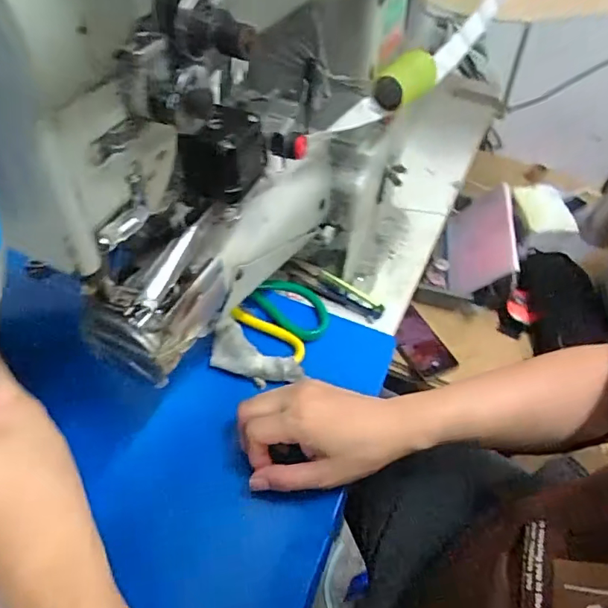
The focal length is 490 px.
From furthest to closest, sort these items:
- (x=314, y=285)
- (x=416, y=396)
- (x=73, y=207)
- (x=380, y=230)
1. (x=380, y=230)
2. (x=314, y=285)
3. (x=416, y=396)
4. (x=73, y=207)

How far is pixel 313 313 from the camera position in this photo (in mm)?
511

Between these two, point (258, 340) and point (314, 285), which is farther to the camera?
point (314, 285)

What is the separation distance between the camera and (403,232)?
64.8 centimetres

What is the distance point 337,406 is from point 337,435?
0.084ft

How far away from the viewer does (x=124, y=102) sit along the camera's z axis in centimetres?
21.0

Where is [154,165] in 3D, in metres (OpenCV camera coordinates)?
(-0.075, -0.070, 0.245)

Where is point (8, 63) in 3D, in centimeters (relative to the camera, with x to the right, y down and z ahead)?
(-9.3, -7.6, 15.4)

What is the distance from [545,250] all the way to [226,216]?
0.848 metres

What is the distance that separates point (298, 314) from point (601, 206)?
820mm

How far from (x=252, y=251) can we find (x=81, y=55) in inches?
9.01

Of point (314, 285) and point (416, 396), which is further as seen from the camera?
point (314, 285)

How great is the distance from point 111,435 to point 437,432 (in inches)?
11.03

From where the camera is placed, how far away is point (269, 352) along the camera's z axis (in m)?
0.473

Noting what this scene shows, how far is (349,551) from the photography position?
499 millimetres

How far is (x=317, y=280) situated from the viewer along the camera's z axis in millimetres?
553

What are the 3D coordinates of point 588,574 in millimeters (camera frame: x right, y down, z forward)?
(177, 169, 304)

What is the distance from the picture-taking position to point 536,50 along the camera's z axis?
2.881 ft

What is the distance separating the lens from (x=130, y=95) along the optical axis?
0.684 ft

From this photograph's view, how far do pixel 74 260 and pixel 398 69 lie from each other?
349 mm

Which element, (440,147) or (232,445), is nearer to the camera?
(232,445)

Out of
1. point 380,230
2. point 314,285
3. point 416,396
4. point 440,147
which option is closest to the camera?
point 416,396

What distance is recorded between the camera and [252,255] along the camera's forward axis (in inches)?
15.34
